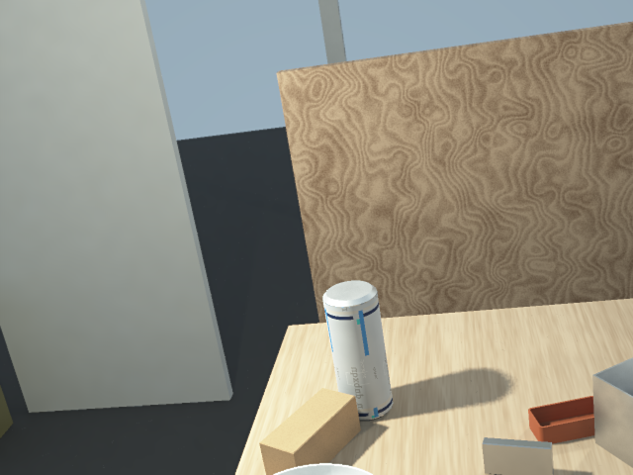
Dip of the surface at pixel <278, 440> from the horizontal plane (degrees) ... 0
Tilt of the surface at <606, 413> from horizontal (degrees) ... 90
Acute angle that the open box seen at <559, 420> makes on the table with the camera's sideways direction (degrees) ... 6
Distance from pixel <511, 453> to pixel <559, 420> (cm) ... 9.3
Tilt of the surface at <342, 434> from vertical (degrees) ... 0
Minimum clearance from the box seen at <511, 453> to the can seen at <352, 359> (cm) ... 12.6
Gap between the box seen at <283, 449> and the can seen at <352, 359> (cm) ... 0.9
